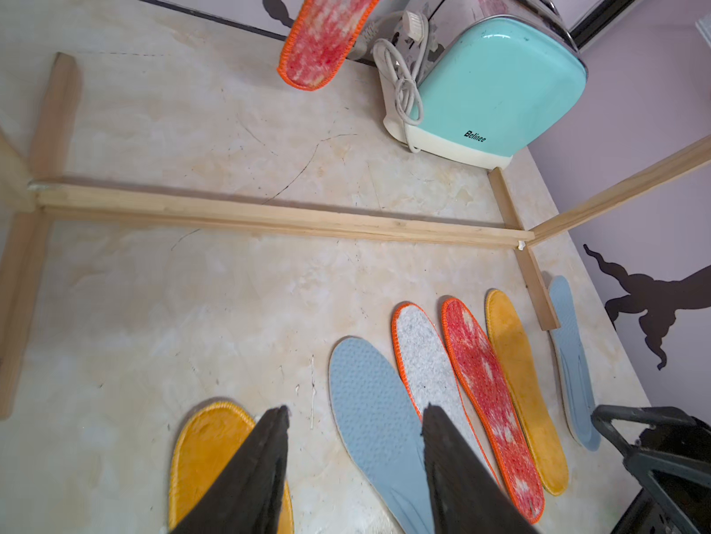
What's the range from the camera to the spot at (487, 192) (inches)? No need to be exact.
It's about 21 inches away.
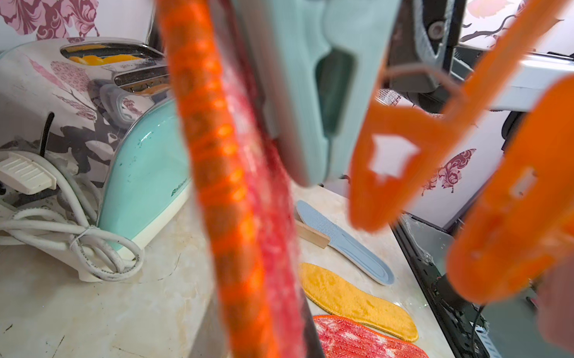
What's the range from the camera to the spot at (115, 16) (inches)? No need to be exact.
It's about 17 inches away.
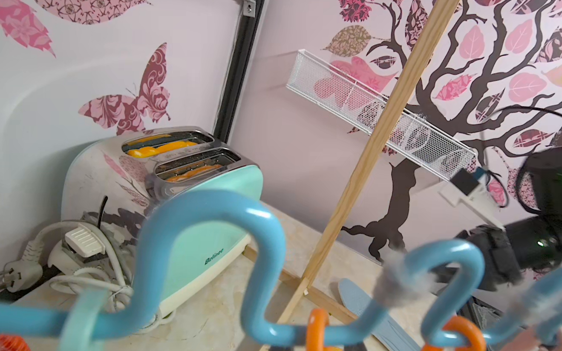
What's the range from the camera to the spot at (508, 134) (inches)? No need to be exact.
It's about 23 inches away.
